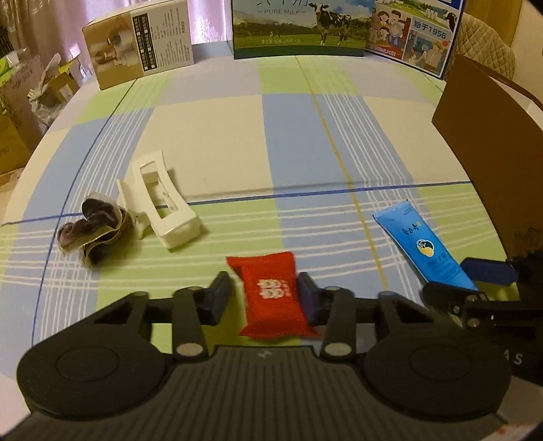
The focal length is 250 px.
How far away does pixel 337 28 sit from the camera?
0.37m

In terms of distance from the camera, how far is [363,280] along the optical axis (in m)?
0.17

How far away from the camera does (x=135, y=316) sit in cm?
7.3

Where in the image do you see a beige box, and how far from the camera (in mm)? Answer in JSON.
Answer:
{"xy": [139, 44], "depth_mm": 312}

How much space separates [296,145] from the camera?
0.830ft

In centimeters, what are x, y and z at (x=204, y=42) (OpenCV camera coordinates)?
(-13.6, -38.7, 46.1)

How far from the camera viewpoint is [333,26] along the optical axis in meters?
0.36

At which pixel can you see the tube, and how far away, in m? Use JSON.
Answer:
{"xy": [421, 247], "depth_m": 0.176}

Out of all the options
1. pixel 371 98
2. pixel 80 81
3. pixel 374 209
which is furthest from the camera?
pixel 80 81

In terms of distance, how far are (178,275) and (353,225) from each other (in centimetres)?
14.1

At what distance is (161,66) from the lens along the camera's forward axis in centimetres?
36.2

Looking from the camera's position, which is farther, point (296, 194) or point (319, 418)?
point (296, 194)

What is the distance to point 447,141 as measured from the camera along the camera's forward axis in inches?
10.62

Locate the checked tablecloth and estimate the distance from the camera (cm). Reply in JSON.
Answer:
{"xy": [217, 135], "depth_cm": 26.1}

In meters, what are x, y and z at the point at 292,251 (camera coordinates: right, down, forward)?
(0.020, 0.026, 0.185)

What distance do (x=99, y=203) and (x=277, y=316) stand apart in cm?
15.9

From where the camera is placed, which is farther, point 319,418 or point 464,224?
point 464,224

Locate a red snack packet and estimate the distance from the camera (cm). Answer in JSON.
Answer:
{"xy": [271, 299], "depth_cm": 13.9}

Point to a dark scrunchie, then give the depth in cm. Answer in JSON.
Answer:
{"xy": [91, 231], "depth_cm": 14.4}

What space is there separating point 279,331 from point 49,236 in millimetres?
234

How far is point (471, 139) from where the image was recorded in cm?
22.2

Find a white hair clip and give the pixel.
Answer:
(159, 203)

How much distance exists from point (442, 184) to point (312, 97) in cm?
20.0
